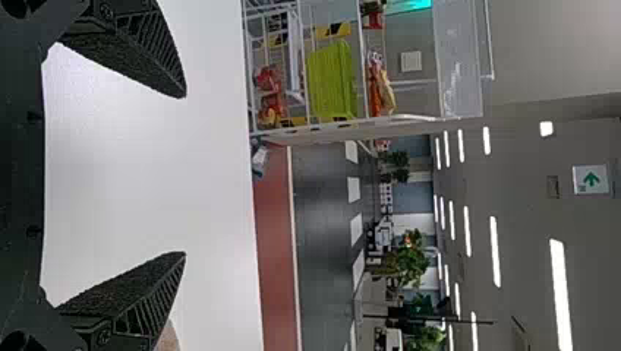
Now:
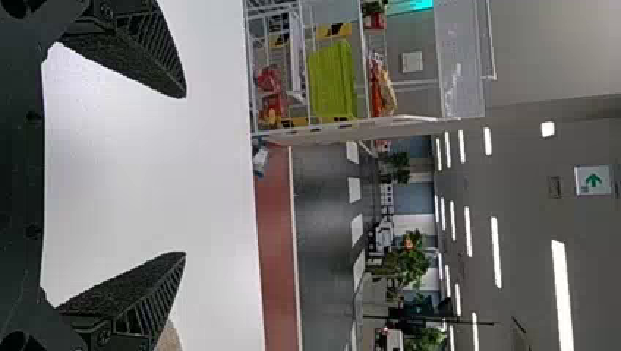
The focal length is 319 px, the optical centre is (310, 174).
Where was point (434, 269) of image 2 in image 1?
[433, 269]
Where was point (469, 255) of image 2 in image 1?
[468, 254]
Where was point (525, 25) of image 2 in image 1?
[523, 25]
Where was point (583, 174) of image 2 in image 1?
[581, 174]
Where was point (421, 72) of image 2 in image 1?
[420, 72]
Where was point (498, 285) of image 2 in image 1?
[497, 285]
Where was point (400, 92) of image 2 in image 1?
[399, 92]
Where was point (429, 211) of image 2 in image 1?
[429, 210]
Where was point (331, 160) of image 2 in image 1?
[331, 159]
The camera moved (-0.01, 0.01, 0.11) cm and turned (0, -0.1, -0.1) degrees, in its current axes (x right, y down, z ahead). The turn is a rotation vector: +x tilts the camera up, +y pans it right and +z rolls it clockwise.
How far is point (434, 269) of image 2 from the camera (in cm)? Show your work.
Same point in image 1: (433, 269)
Lens distortion: small
Without the rotation = (433, 269) rotated by (0, 0.1, 0.1) degrees = (433, 269)
Shift in x = 433 - 434 = -1 px, too small to triangulate
Estimated depth ≈ 798.9 cm
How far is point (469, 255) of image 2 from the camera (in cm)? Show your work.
Same point in image 1: (468, 254)
Lens distortion: small
Without the rotation = (468, 254) rotated by (0, 0.1, 0.1) degrees = (469, 254)
Shift in y = 254 - 255 = -1 px, too small to triangulate
Estimated depth ≈ 749.8 cm
